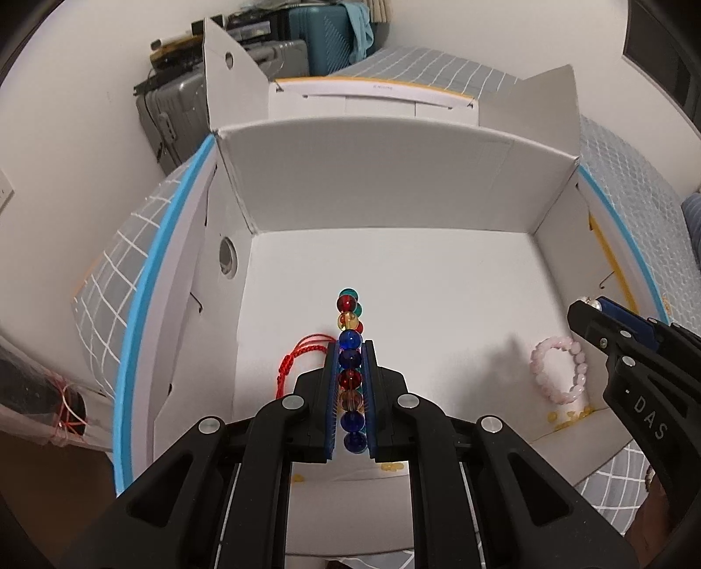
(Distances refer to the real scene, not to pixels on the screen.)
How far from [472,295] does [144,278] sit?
0.244 metres

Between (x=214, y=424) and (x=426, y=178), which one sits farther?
(x=426, y=178)

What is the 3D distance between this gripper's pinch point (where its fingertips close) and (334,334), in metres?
0.078

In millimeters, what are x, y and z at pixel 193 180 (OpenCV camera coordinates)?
(-92, -64, 133)

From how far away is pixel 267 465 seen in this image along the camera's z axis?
0.049m

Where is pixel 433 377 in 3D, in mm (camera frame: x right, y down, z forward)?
(65, 69, 192)

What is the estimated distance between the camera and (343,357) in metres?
0.110

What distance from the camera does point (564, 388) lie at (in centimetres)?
17.7

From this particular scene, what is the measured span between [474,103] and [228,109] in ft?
1.283

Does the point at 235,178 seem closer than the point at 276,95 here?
Yes

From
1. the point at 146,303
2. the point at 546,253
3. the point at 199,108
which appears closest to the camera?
the point at 146,303

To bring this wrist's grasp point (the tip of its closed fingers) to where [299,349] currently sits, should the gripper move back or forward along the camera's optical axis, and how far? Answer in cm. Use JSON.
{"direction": "forward", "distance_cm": 6.8}

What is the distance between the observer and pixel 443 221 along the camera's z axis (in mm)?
255

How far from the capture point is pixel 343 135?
0.171 metres

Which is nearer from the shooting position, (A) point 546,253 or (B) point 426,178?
(B) point 426,178

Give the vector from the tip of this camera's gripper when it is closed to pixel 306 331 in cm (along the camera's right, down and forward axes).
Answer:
(-3.2, 0.0, 7.8)

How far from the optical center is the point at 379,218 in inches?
9.85

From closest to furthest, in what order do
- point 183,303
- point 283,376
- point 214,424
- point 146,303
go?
point 214,424
point 146,303
point 183,303
point 283,376

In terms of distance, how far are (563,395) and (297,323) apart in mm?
250

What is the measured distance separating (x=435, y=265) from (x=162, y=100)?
1.979 feet

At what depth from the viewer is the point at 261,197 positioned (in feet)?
0.708

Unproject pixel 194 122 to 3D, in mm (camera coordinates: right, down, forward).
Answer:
(-316, -340, 410)

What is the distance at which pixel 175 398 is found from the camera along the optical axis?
10.8 cm

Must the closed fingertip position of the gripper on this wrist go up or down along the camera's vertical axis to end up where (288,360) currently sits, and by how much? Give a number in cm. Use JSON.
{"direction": "down", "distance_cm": 2.0}

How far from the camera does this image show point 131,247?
0.244 meters

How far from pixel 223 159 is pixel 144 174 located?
2.140ft
